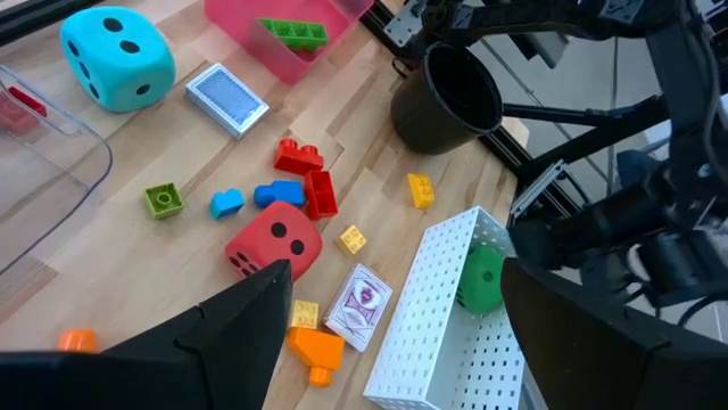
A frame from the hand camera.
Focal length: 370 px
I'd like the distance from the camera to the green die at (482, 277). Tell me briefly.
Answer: Somewhere near 551 mm.
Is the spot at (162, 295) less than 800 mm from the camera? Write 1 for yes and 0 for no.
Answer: 1
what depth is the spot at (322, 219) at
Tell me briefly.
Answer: It's roughly 530 mm from the lens.
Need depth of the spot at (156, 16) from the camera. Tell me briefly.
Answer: Roughly 498 mm from the viewpoint.
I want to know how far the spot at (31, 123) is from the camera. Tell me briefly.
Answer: It's roughly 378 mm from the lens.
